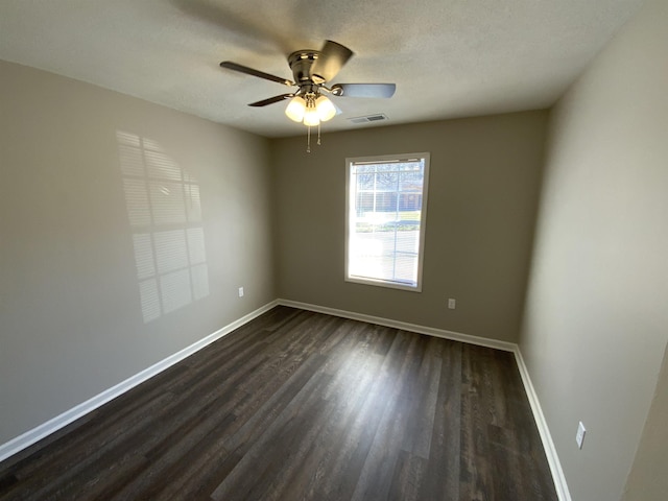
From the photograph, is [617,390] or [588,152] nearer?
[617,390]

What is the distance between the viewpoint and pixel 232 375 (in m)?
2.44

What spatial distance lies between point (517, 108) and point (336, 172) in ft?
6.25

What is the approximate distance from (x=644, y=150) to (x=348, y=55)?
128cm

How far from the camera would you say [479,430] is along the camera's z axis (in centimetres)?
185

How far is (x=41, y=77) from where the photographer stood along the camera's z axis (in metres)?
1.67

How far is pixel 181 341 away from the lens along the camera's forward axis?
8.83 ft

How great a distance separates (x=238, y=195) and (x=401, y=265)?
216cm

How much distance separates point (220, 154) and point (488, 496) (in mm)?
3503

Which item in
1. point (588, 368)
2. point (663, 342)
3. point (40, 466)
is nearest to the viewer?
point (663, 342)

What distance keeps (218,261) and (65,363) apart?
4.82ft

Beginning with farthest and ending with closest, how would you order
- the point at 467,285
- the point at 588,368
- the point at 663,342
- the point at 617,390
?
1. the point at 467,285
2. the point at 588,368
3. the point at 617,390
4. the point at 663,342

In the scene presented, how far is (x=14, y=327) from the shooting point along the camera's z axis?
1657 millimetres

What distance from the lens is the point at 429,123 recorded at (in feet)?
9.29

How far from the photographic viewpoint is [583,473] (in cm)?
125

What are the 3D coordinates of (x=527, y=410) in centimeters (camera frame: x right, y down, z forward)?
(147, 122, 202)

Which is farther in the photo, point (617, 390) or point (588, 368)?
point (588, 368)

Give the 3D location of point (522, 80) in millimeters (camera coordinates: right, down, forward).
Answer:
(1302, -1172, 1840)

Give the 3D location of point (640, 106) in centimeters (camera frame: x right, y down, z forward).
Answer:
(123, -58, 107)

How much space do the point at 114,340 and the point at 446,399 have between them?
8.95 ft

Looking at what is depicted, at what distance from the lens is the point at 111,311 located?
2119 millimetres

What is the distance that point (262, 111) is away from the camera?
8.13 feet

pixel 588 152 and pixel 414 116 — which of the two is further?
pixel 414 116
